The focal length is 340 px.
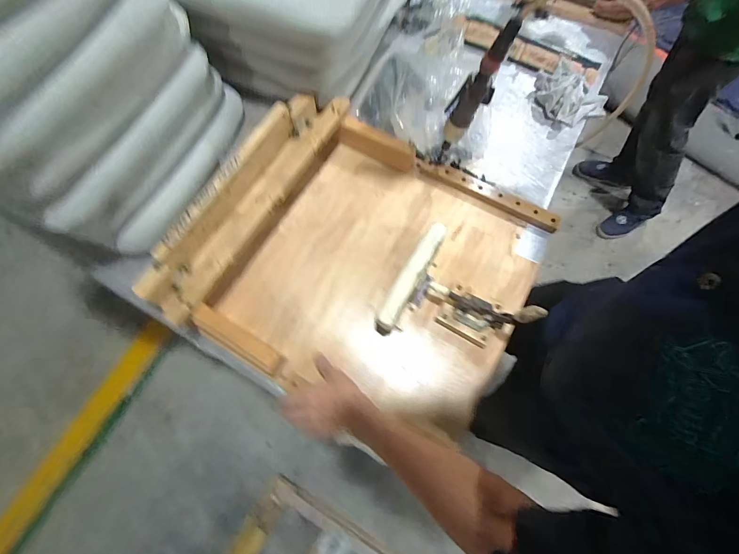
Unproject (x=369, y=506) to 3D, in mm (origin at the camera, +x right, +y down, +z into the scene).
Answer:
(1, 781, 1147)

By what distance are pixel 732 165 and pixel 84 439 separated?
2.868 m

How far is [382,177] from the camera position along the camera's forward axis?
732mm

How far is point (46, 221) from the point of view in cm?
52.6

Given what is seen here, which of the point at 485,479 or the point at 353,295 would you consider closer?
the point at 485,479

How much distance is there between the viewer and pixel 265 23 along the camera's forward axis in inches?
25.13

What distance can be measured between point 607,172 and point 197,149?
1679mm

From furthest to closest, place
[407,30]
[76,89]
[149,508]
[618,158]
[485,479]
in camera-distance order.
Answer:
[618,158], [149,508], [407,30], [76,89], [485,479]

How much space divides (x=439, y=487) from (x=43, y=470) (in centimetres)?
162.1

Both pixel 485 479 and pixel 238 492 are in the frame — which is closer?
pixel 485 479

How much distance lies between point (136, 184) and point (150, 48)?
0.232m

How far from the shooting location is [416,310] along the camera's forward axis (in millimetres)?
628

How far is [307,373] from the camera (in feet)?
1.942

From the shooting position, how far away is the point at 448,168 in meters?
0.703

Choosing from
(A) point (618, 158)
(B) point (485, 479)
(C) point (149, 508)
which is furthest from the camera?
(A) point (618, 158)

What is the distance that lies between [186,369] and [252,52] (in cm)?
115.6

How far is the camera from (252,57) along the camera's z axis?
0.722 meters

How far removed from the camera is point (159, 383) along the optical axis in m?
1.320

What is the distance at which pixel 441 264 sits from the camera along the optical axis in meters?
0.649

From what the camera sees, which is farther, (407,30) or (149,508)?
(149,508)

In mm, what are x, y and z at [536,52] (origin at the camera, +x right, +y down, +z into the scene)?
(396, -532, 801)

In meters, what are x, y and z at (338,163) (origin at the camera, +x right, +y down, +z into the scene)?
(-0.067, -0.246, 0.734)

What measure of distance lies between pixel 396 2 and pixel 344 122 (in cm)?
37.3
